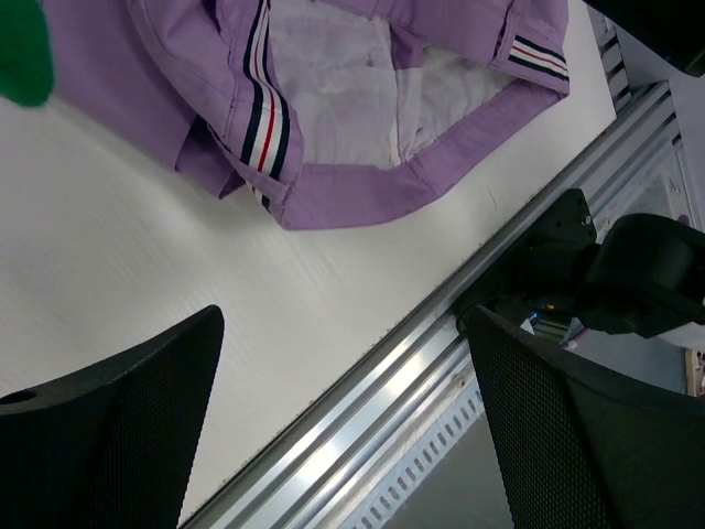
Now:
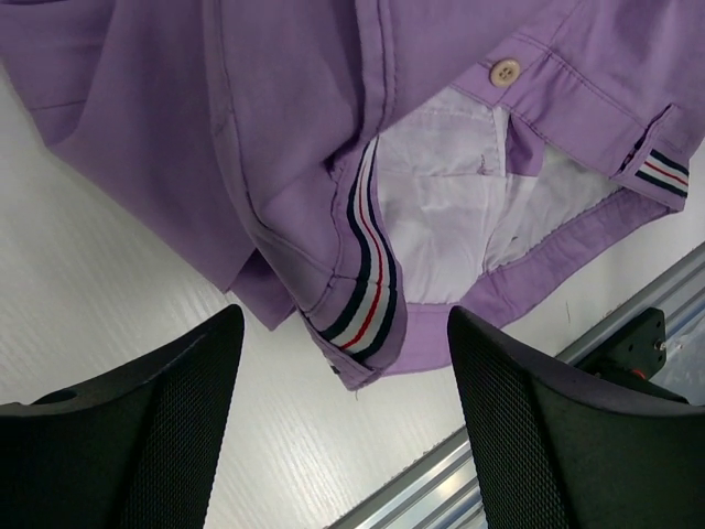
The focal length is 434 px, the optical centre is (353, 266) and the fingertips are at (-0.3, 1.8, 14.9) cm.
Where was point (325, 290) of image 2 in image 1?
[230, 110]
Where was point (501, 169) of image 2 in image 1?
[388, 63]
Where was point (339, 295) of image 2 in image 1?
[241, 114]
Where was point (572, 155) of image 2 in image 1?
[448, 48]
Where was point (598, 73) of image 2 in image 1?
out of view
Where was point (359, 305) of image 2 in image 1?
[258, 123]
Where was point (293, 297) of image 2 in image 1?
[210, 125]
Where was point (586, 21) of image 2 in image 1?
out of view
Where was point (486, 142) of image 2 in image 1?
[370, 43]
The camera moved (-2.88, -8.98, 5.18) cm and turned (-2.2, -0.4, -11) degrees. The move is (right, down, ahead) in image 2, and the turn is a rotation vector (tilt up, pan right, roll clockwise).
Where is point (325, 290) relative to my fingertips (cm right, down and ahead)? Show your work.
Match in image 1: (230, 110)
Lens distortion: small
Corrected for the turn = (230, 110) rotated by (2.2, 0.4, 11) degrees = (265, 71)
Parallax in y = 71 − 290 = -219 px
Pixels from centre = 71 − 266 = -195 px
Depth = (focal length × move down − pixels from centre × move ahead) / parallax = (434 × (-8.98) − (-195) × 5.18) / (-219) = (-3897.32 − (-1010.1)) / (-219) = -2887.22 / (-219) = 13.2 cm
Right of the camera = (x − centre x) × depth / focal length = (325 − 353) × 13.2 / 434 = -0.9 cm
Down from the camera = (y − centre y) × depth / focal length = (290 − 266) × 13.2 / 434 = 0.7 cm
Offset = (right, down, depth) − fingertips = (-0.9, 0.7, 13.2) − (-0.3, 1.8, 14.9) = (-0.6, -1.1, -1.7) cm
Between the fingers? no
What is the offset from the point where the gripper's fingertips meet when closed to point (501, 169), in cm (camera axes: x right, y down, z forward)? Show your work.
Match in image 1: (388, 63)
Lens distortion: small
Corrected for the turn = (388, 63) rotated by (2.2, 0.4, 11) degrees = (432, 53)
Parallax in y = 53 − 169 = -116 px
Pixels from centre = 53 − 266 = -213 px
Depth = (focal length × move down − pixels from centre × move ahead) / parallax = (434 × (-8.98) − (-213) × 5.18) / (-116) = (-3897.32 − (-1103.34)) / (-116) = -2793.98 / (-116) = 24.1 cm
Right of the camera = (x − centre x) × depth / focal length = (501 − 353) × 24.1 / 434 = 8.2 cm
Down from the camera = (y − centre y) × depth / focal length = (169 − 266) × 24.1 / 434 = -5.4 cm
Offset = (right, down, depth) − fingertips = (8.2, -5.4, 24.1) − (-0.3, 1.8, 14.9) = (8.5, -7.2, 9.2) cm
Between the fingers? no
